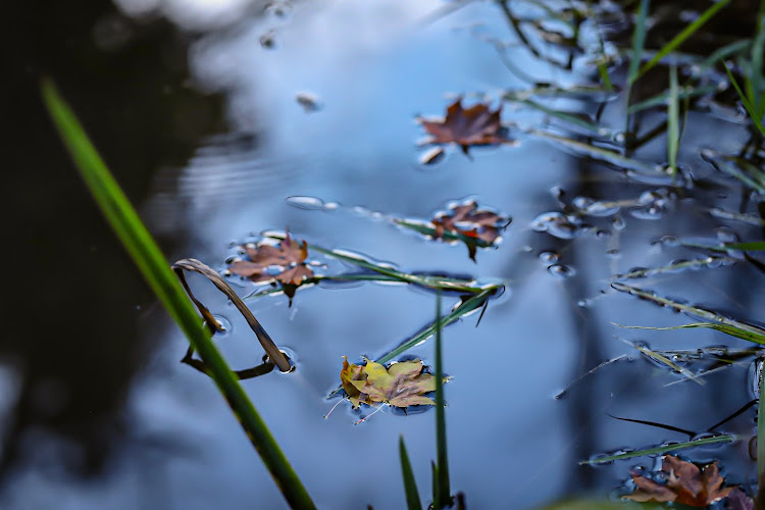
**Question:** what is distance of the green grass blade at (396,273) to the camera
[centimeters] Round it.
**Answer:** 96 cm

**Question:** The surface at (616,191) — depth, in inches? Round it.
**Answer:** 42 in

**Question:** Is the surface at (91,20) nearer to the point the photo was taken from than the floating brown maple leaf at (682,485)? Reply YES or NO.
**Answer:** NO

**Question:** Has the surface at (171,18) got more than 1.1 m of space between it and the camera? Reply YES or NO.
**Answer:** YES

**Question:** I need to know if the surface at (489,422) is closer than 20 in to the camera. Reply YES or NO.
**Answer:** NO

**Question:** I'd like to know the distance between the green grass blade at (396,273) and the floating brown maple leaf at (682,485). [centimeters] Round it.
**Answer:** 33 cm

